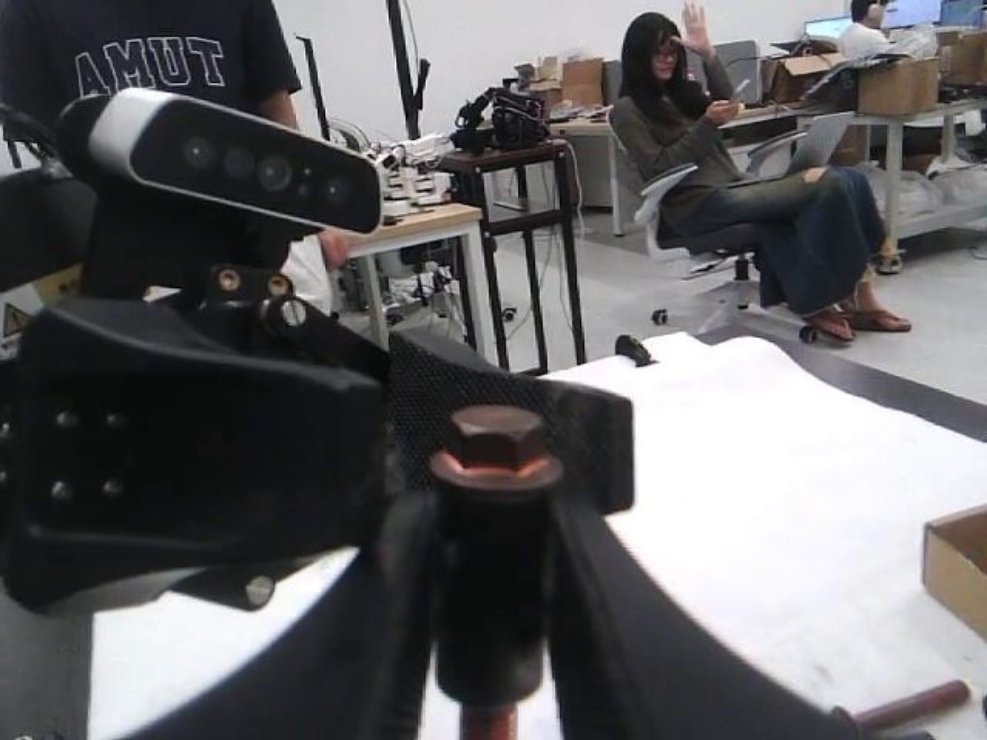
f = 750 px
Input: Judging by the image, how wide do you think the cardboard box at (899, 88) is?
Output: ~0.19 metres
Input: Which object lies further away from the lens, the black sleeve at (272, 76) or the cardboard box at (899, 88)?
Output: the cardboard box
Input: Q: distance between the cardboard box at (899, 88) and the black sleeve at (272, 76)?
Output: ~2.47 metres
